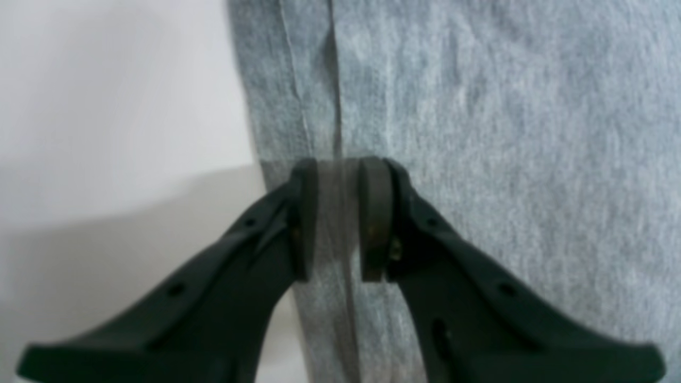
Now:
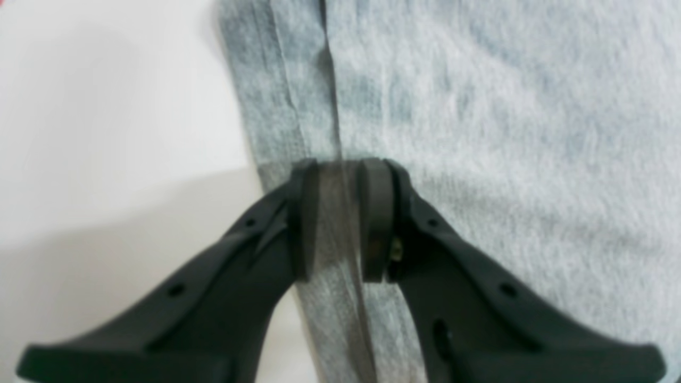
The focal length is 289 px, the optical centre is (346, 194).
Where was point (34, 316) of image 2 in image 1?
[61, 251]
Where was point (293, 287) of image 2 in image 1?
hidden
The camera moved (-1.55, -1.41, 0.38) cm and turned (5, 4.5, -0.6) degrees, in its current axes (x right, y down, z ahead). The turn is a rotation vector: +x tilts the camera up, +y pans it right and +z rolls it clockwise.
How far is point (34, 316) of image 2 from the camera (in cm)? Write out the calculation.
In image 1: (61, 251)
Lens distortion: too large to triangulate
Estimated depth ≈ 11.8 cm
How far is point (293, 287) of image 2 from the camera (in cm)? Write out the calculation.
In image 1: hidden, so can't triangulate
Estimated depth ≈ 12.0 cm
